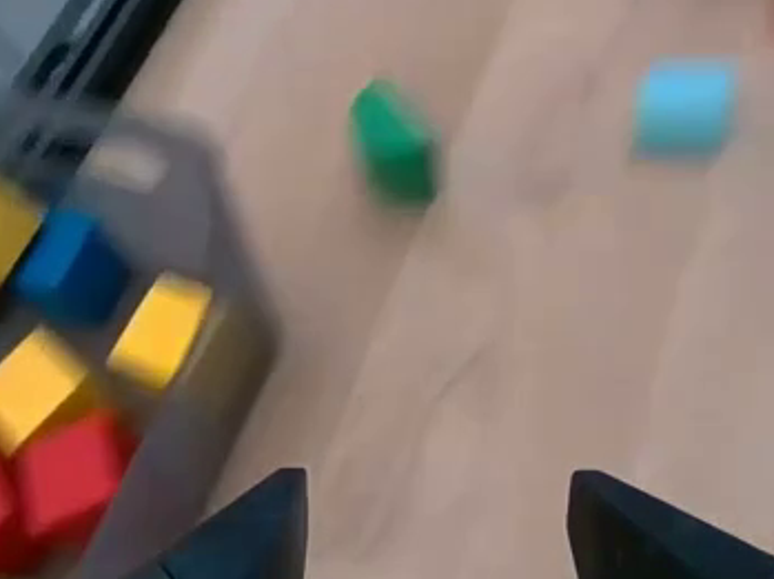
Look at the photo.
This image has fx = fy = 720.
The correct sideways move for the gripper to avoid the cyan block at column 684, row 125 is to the left.
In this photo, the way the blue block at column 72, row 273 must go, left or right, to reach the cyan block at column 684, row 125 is right.
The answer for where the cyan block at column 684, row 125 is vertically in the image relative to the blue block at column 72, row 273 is up.
